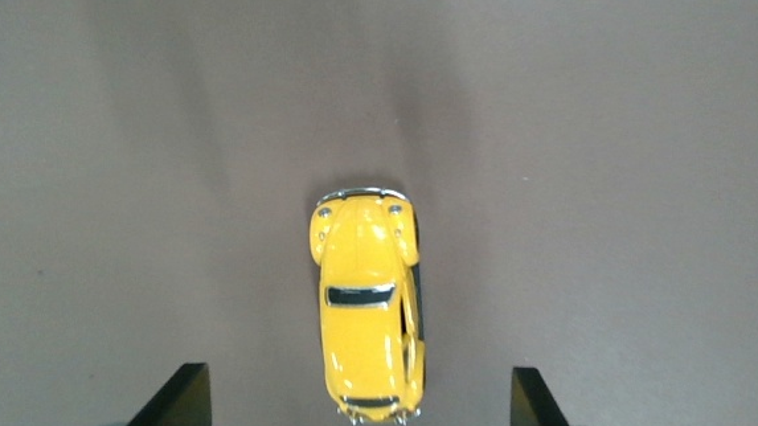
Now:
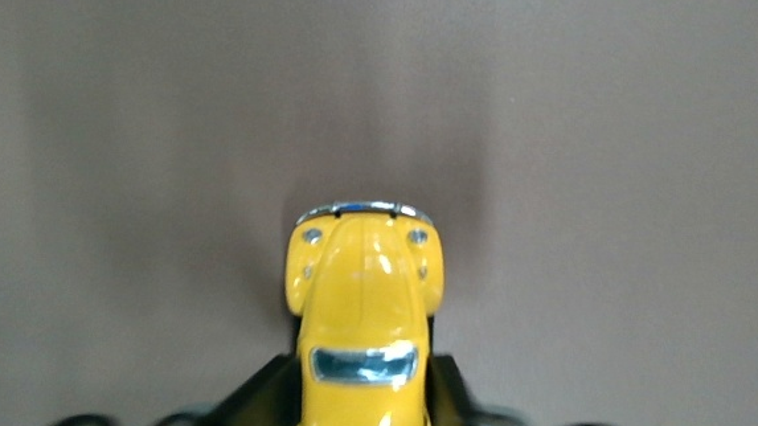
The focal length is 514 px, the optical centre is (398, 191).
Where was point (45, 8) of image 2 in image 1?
[249, 376]
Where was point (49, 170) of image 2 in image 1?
out of view
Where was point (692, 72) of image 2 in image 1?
[653, 314]
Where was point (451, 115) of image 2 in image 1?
[494, 380]
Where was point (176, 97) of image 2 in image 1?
[329, 406]
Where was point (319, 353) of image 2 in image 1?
moved
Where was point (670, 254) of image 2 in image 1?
out of view
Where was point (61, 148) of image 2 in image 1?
out of view
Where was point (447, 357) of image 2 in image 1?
on the gripper
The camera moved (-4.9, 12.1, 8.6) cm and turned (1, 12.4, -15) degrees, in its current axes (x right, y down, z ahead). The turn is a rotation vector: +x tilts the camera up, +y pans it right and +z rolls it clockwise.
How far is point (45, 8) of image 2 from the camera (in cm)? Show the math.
In image 1: (249, 376)
Lens distortion: small
With the camera's turn undone = (249, 376) rotated by (-1, -12.4, 15) degrees = (67, 341)
Disparity in y = 341 - 8 = 333 px
Pixels from centre = 341 - 191 = 150 px
Depth = (focal length * move down - pixels from centre * move ahead) / disparity = (514 * 12.1 - 150 * 8.6) / 333 = (6219.4 - 1290) / 333 = 4929.4 / 333 = 14.8 cm
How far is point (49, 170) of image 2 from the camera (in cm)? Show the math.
In image 1: out of view, so can't triangulate
Estimated depth: about 15.1 cm
